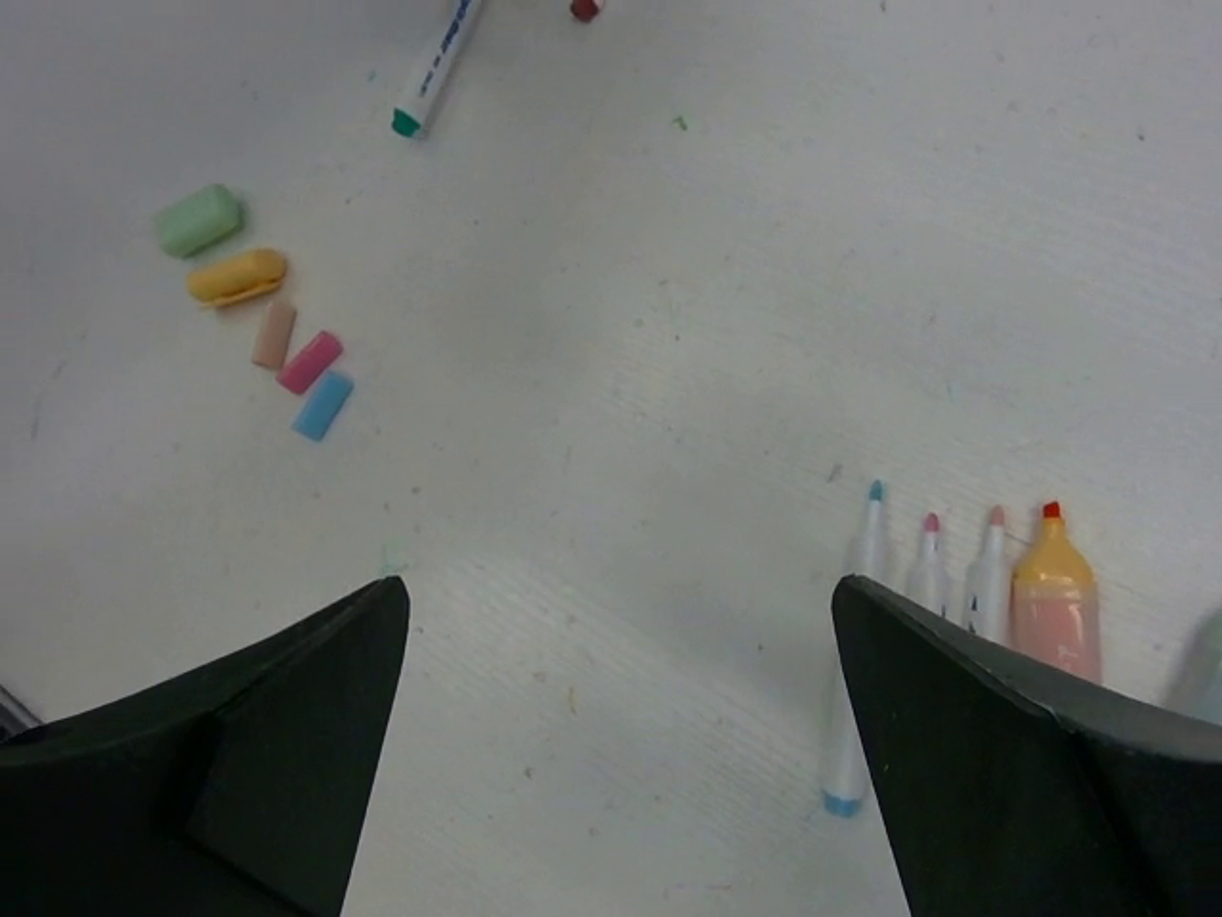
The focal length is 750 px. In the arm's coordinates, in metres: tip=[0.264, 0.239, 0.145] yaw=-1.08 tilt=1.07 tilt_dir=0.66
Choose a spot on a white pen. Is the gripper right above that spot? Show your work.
White pen: pixel (842, 768)
Going straight down, the gripper lands at: (730, 576)
Offset right in the image ≈ 0.037 m
Offset up in the image ≈ -0.064 m
Image right, in the arm's axes = (cos(yaw), sin(yaw)) = (cos(-1.08), sin(-1.08)) = (0.471, -0.882)
Image up, in the arm's axes = (-sin(yaw), cos(yaw)) = (0.882, 0.471)
Move = offset right · image right + offset up · image up = 0.037 · (0.471, -0.882) + (-0.064) · (0.882, 0.471) = (-0.039, -0.063) m
Target = tip + move = (0.264, 0.239) + (-0.039, -0.063) = (0.225, 0.176) m
Length of the move = √((-0.039)² + (-0.063)²) = 0.074 m
Lined up (within 0.02 m)? 0.074 ≥ 0.02, so no
